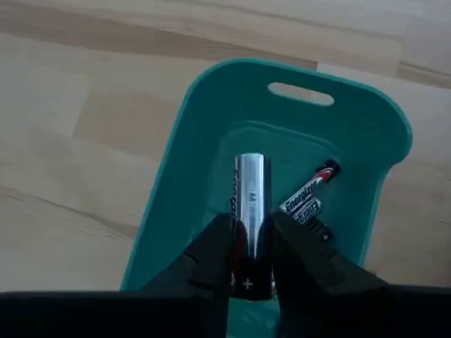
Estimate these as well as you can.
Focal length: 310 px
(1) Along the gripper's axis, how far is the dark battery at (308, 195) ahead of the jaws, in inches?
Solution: ~2.6 inches
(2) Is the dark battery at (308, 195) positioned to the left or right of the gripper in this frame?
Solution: Right
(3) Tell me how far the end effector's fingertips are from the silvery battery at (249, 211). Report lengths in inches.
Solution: ~0.5 inches
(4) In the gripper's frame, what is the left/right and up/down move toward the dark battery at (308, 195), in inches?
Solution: 1.7 inches to the right; 0.8 inches down
